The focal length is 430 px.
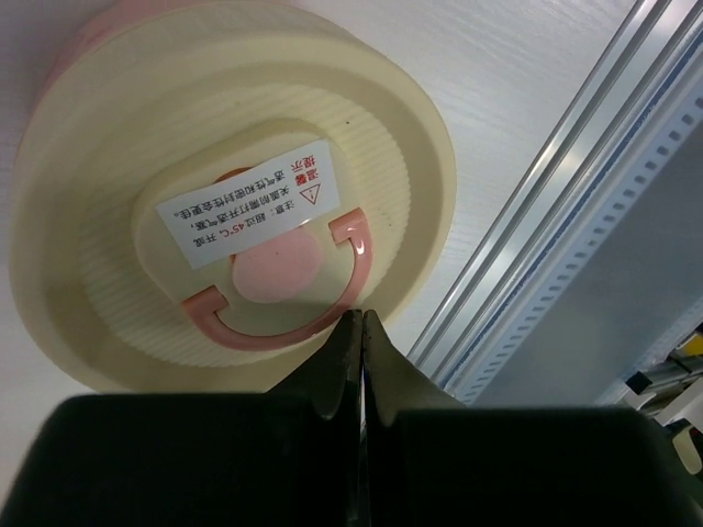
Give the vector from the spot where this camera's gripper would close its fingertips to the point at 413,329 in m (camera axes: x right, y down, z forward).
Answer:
(0.038, 0.026, 0.144)

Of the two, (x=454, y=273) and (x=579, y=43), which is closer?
(x=579, y=43)

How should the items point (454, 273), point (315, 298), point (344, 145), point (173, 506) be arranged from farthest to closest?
point (454, 273)
point (315, 298)
point (344, 145)
point (173, 506)

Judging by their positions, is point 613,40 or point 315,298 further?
point 613,40

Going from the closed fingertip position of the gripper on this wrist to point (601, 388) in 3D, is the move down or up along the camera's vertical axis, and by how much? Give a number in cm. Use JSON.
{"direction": "down", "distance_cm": 16.4}

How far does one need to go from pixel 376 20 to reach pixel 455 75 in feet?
0.150

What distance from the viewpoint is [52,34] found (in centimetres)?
11.3

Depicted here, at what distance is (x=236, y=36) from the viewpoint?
3.05 inches

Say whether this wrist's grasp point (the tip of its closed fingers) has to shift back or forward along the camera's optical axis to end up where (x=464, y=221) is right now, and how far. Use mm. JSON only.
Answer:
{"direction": "forward", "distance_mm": 94}

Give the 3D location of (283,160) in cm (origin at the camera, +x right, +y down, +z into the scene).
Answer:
(-1.6, -2.3, 9.4)

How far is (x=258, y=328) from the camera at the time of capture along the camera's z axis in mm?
122

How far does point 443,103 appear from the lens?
0.608 feet

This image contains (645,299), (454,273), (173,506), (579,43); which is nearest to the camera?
(173,506)

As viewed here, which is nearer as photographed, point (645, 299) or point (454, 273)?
point (454, 273)

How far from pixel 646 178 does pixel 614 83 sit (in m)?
0.105

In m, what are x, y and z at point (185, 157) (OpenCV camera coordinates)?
(-0.034, -0.021, 0.085)

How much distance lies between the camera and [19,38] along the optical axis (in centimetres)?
11.0

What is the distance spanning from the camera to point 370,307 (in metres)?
0.148

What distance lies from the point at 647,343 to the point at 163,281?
26.12 inches

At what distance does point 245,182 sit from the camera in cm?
9.2

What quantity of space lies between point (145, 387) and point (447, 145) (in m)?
0.106

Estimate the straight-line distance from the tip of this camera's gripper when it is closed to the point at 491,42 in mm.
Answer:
127

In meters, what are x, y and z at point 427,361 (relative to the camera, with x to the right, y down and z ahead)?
(0.054, 0.075, 0.329)

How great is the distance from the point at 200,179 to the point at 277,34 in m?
0.032

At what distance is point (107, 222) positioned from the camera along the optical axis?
87mm

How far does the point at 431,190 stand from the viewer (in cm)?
12.5
